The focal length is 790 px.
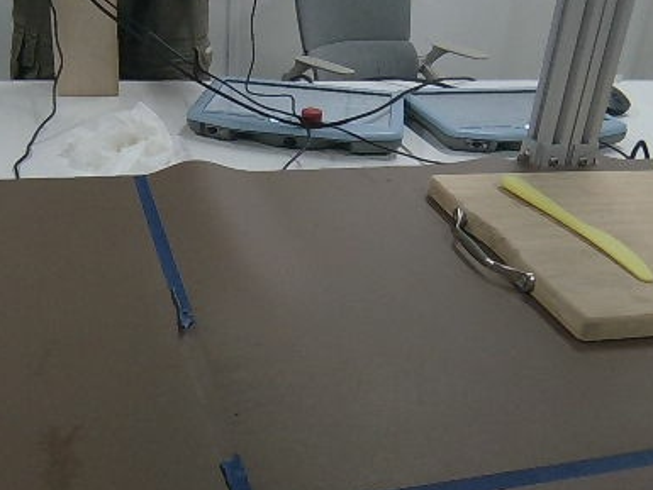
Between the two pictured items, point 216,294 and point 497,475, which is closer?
point 497,475

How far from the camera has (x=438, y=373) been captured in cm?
44.1

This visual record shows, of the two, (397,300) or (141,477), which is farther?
(397,300)

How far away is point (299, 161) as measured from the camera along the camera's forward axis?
1.03 m

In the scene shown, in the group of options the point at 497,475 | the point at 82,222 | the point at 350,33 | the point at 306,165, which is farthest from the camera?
the point at 350,33

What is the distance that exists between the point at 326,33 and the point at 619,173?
162.7 centimetres

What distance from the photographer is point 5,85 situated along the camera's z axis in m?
1.23

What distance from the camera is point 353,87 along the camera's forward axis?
134.8cm

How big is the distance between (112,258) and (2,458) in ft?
0.66

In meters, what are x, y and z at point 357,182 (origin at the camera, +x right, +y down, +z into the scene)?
(0.026, -0.055, 0.693)

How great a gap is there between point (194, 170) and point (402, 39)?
1.87 metres

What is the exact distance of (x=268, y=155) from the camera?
40.77 inches

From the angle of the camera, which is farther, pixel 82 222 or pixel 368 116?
pixel 368 116

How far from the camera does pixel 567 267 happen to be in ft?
1.76

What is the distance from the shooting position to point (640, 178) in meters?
0.71

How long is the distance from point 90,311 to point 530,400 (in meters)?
0.26

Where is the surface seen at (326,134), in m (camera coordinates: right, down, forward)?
(0.000, -0.145, 1.052)

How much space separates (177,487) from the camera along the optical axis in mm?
341

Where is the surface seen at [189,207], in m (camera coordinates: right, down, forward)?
(-0.106, -0.029, 0.608)

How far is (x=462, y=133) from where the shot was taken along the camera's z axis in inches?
43.71

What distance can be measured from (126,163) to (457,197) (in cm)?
45.8

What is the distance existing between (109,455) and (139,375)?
6.4cm

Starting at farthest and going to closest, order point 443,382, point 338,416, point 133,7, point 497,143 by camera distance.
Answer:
1. point 133,7
2. point 497,143
3. point 443,382
4. point 338,416
